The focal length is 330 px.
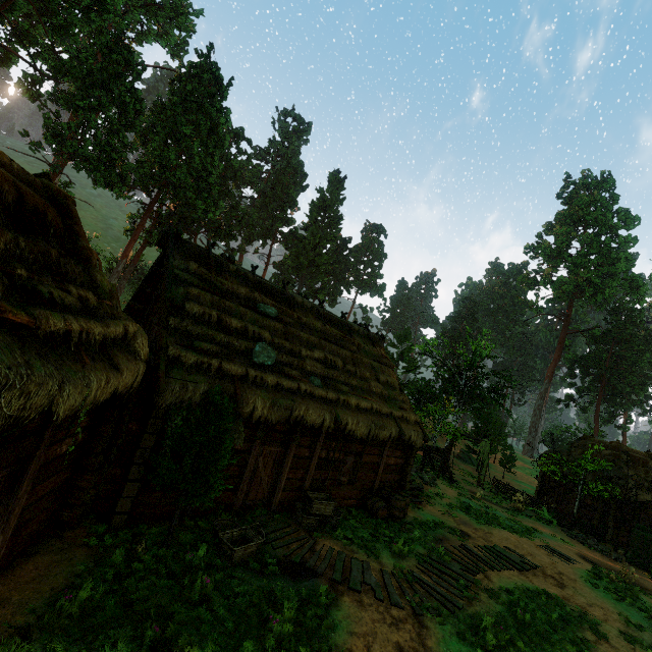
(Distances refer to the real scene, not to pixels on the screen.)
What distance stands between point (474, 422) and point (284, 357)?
42212 mm

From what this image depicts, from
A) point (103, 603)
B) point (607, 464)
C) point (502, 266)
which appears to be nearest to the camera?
point (103, 603)

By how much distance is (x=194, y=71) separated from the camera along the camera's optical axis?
3250 cm

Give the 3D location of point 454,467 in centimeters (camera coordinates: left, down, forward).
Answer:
(-1271, 1392, 3216)

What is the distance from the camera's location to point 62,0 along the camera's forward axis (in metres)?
24.2

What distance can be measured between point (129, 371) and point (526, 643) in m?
11.3

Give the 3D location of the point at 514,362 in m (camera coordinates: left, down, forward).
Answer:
(-39.74, 7.61, 68.56)

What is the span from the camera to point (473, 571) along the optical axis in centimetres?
1096

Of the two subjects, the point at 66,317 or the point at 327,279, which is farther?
the point at 327,279

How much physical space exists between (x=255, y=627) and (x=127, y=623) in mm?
2158

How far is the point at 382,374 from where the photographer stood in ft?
53.4

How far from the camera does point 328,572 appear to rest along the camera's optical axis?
838cm

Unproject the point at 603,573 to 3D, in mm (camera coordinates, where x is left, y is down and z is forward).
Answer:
(-11609, 10331, 13633)

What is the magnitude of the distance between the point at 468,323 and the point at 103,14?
206ft

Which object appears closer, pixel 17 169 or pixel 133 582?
pixel 17 169

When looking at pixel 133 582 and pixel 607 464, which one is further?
pixel 607 464

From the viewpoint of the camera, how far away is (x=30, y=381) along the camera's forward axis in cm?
343

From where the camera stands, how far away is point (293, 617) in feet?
20.0

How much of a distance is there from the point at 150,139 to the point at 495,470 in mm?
54868

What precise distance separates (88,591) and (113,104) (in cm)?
3593

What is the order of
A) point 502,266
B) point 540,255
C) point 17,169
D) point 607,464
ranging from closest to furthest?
point 17,169
point 607,464
point 540,255
point 502,266

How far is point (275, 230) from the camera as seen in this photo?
52250 millimetres

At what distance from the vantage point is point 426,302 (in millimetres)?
77000
